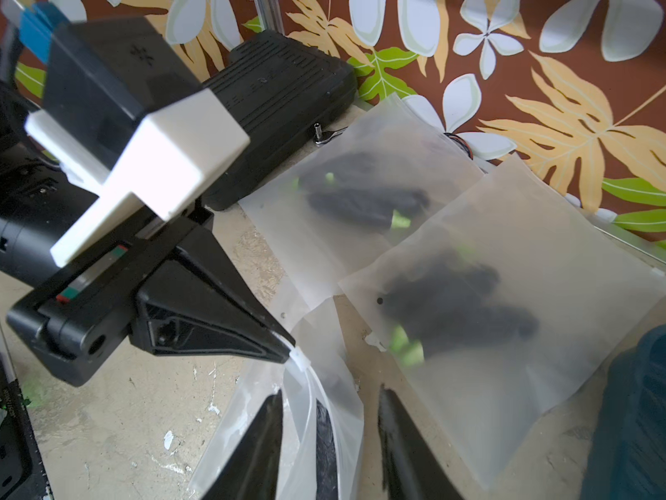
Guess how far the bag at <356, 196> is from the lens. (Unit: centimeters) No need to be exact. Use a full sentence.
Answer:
Relative to the camera, the bag at <356, 196> sits at a depth of 42 centimeters.
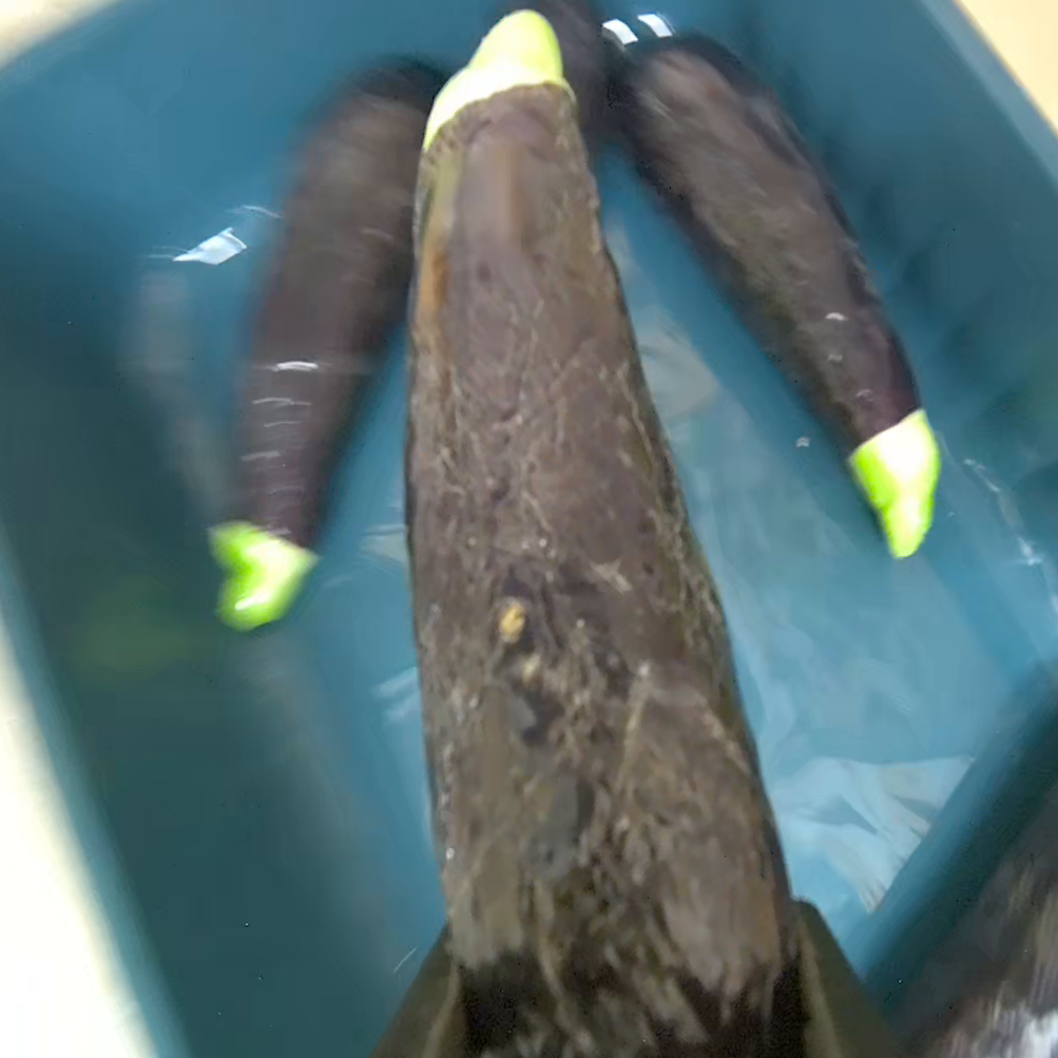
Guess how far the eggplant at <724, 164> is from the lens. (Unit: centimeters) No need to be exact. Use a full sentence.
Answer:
Relative to the camera, the eggplant at <724, 164> sits at a depth of 20 centimeters.
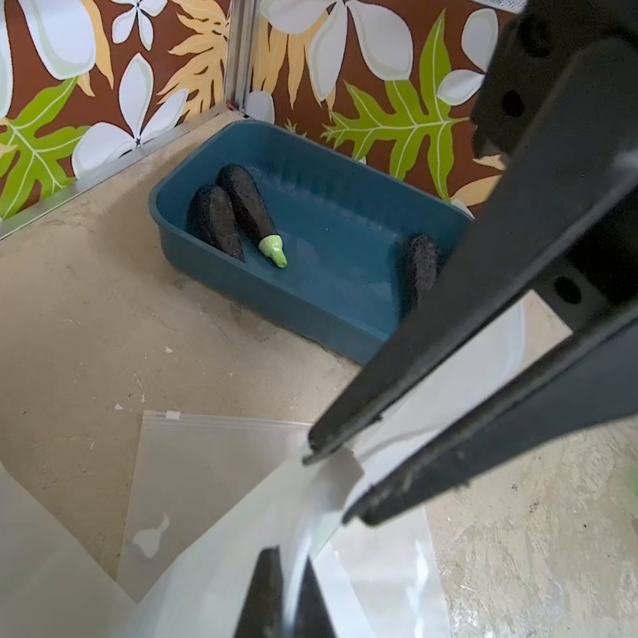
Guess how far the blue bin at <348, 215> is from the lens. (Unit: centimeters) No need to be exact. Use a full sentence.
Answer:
Relative to the camera, the blue bin at <348, 215> sits at a depth of 62 centimeters.
